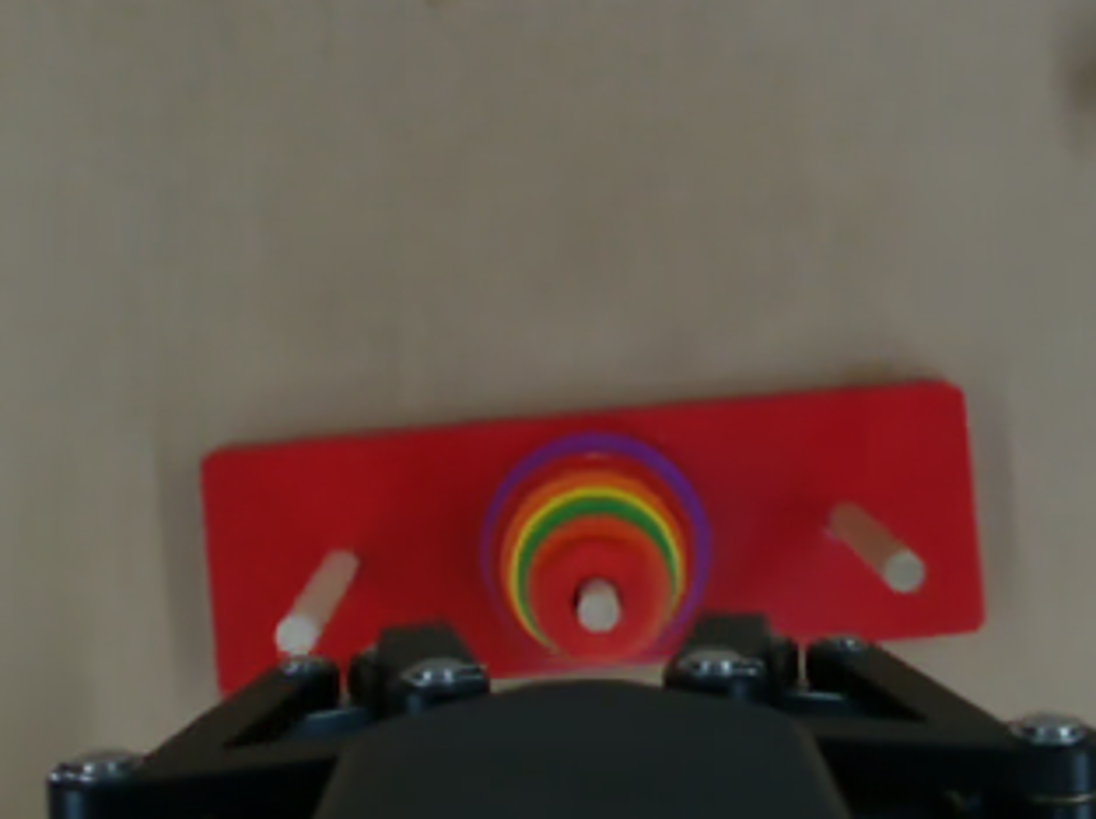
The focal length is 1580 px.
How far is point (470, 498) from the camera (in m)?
0.373
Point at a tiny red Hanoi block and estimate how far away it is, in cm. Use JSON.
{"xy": [562, 530], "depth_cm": 33.4}
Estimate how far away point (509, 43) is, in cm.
38.4
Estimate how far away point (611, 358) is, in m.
0.385
